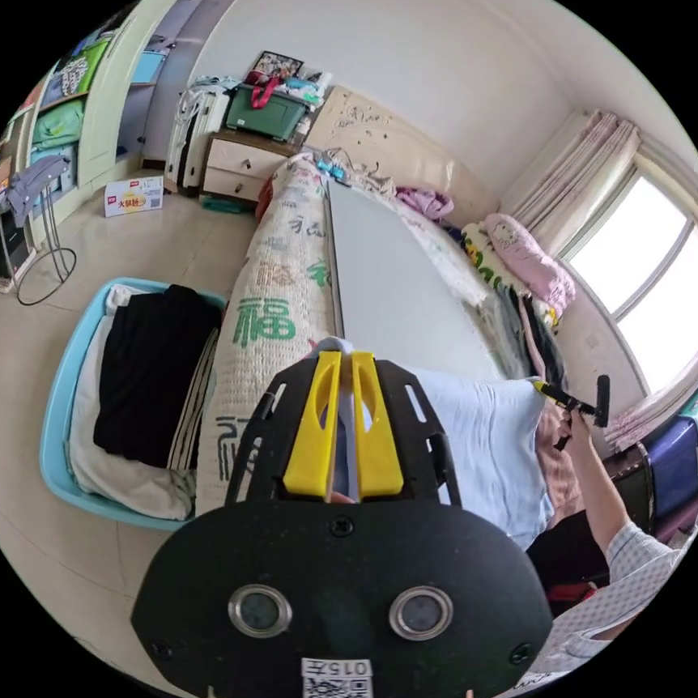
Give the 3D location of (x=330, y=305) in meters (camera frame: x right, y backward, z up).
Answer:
(-0.037, -0.461, 0.089)

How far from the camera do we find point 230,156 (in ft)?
3.343

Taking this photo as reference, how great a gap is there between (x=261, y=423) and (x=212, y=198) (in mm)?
1867

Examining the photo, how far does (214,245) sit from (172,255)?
259 millimetres

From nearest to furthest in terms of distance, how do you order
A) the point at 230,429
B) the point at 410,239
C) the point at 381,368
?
the point at 381,368
the point at 230,429
the point at 410,239

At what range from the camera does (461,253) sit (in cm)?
153.6

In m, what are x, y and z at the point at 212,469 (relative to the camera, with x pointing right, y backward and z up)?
(-0.160, -0.217, -0.142)

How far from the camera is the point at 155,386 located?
0.365 metres

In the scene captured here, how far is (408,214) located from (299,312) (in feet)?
4.998

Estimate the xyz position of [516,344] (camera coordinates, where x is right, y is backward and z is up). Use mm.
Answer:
(633, -725, 16)

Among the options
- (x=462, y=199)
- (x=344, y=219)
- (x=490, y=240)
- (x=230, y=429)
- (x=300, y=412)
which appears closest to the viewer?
(x=300, y=412)

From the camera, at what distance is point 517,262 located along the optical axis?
1.283 meters

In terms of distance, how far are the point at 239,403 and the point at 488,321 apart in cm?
91.5

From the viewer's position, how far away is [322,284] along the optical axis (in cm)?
49.3

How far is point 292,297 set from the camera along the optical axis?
42.2cm

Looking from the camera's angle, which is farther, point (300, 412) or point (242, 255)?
point (242, 255)

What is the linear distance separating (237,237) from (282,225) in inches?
35.84

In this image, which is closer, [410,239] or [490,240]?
[410,239]

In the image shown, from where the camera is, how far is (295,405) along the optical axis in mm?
87

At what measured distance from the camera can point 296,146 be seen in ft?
4.111

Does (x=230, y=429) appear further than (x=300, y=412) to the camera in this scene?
Yes

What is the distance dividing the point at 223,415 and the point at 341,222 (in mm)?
721

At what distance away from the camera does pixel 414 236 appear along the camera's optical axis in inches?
43.03
